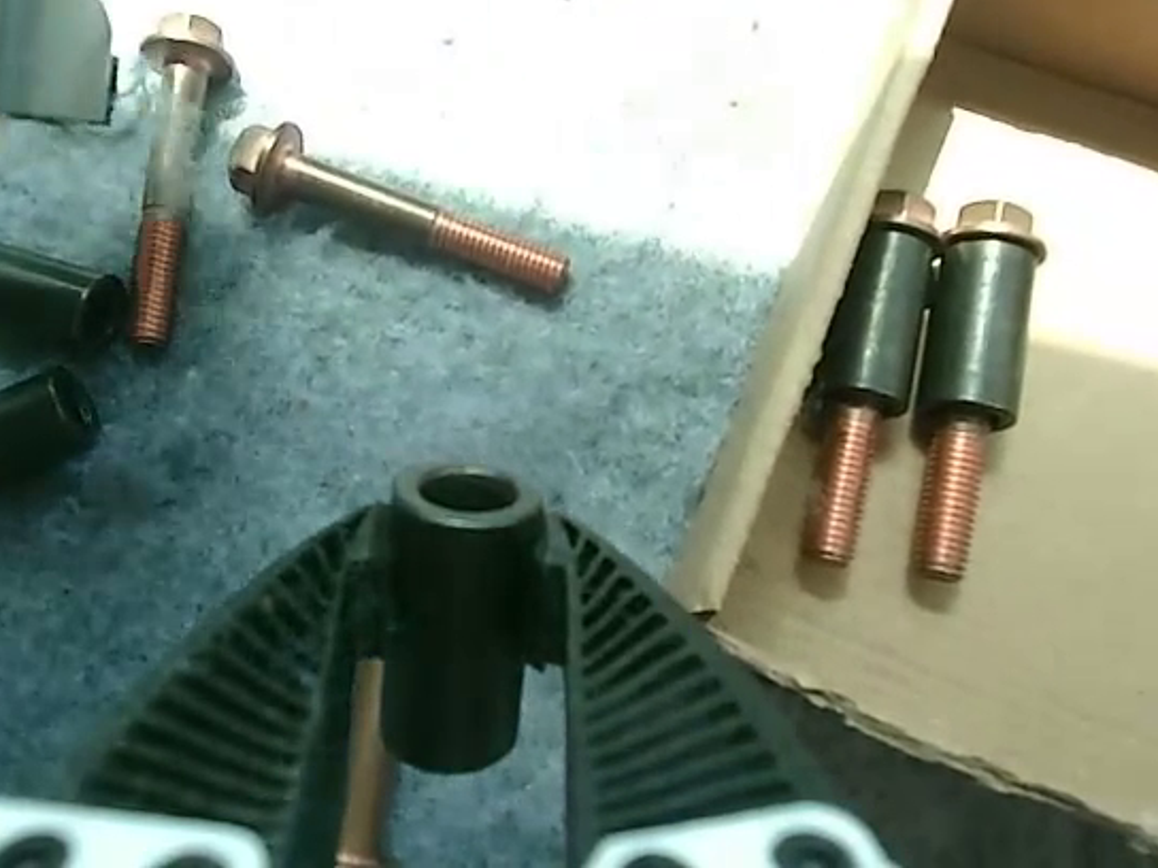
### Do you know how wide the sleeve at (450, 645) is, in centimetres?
~1.9 centimetres

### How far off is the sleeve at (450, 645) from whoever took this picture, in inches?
~4.5 inches

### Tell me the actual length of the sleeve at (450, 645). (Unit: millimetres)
~37 millimetres

